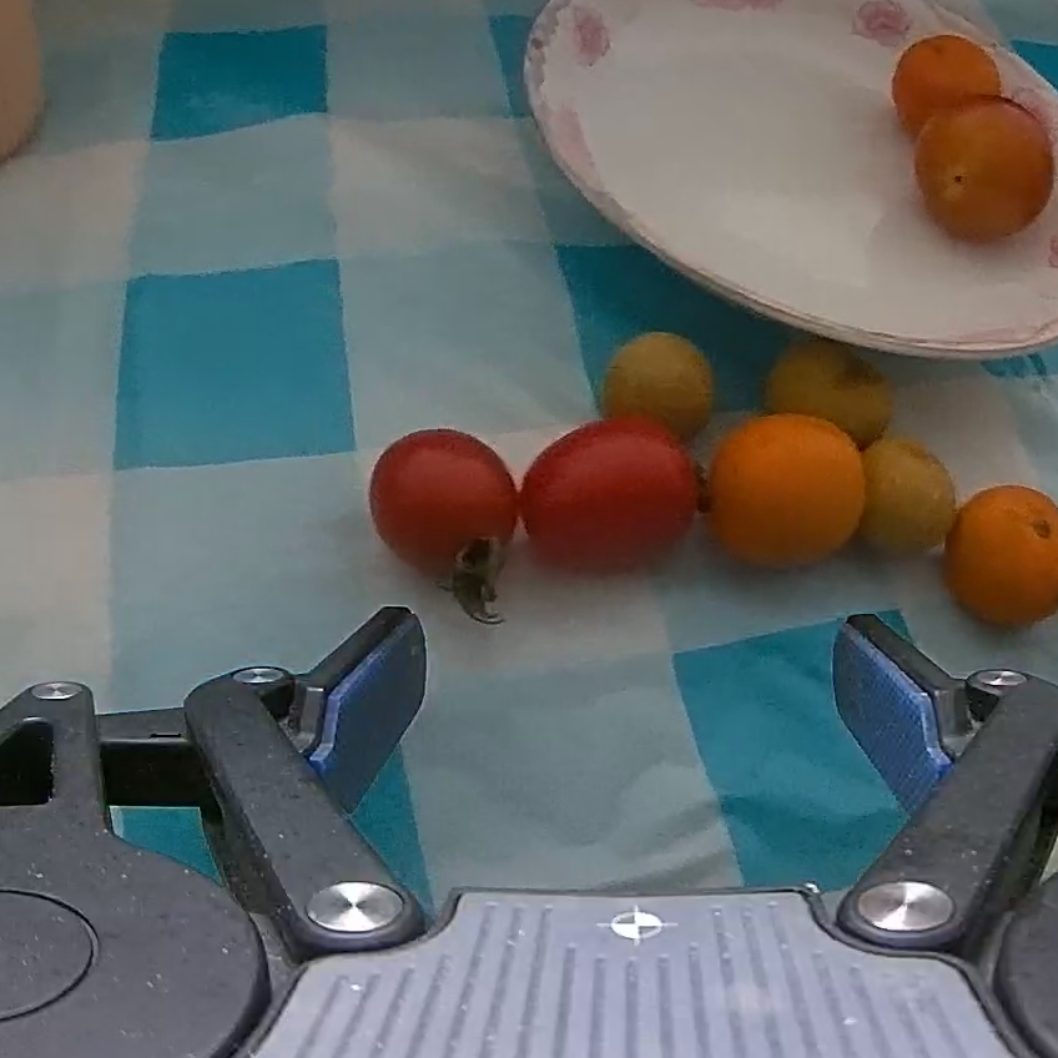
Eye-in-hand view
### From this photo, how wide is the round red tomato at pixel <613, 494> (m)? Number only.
0.035

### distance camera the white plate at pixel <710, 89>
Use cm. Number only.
28.1

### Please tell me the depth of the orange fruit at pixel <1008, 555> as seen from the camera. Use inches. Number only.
7.4

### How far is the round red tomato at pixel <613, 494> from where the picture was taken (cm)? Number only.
17.9

